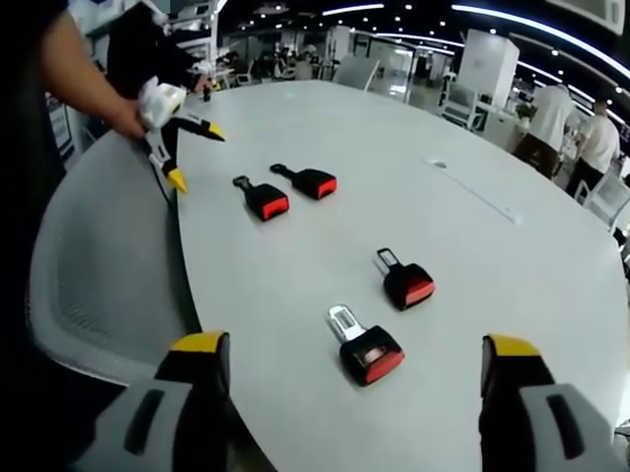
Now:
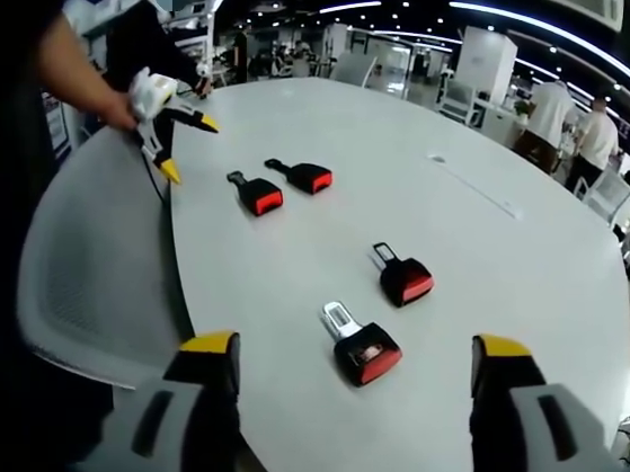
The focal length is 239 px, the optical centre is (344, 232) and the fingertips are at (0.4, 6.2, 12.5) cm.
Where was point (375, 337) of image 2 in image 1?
[379, 339]
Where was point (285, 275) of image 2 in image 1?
[292, 279]
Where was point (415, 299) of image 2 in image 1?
[417, 302]
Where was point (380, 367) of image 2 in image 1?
[383, 368]
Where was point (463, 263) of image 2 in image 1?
[464, 267]
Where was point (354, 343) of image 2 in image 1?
[358, 345]
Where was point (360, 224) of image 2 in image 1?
[363, 229]
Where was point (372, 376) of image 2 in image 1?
[375, 377]
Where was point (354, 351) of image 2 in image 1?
[359, 353]
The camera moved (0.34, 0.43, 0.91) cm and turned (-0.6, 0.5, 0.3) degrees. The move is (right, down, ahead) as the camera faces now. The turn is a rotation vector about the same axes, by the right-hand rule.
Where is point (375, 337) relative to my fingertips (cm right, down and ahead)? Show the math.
In image 1: (379, 339)
Lens distortion: small
Corrected for the turn = (379, 339) rotated by (0.6, -0.5, -0.3) degrees = (377, 336)
Disparity in x = 377 - 375 = 2 px, too small to triangulate
Depth ~ 19.1 cm
Right of the camera ~ 2.7 cm
Down from the camera ~ 9.0 cm
Offset = (right, down, depth) - fingertips = (2.7, 9.0, 19.1) - (0.4, 6.2, 12.5) = (2.3, 2.8, 6.6) cm
Between the fingers? no
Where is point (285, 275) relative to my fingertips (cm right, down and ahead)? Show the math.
In image 1: (292, 279)
Lens distortion: small
Corrected for the turn = (292, 279) rotated by (0.6, -0.5, -0.3) degrees = (290, 277)
Disparity in x = 290 - 285 = 5 px, too small to triangulate
Depth ~ 26.0 cm
Right of the camera ~ -6.6 cm
Down from the camera ~ 4.8 cm
Offset = (right, down, depth) - fingertips = (-6.6, 4.8, 26.0) - (0.4, 6.2, 12.5) = (-7.0, -1.4, 13.5) cm
Between the fingers? no
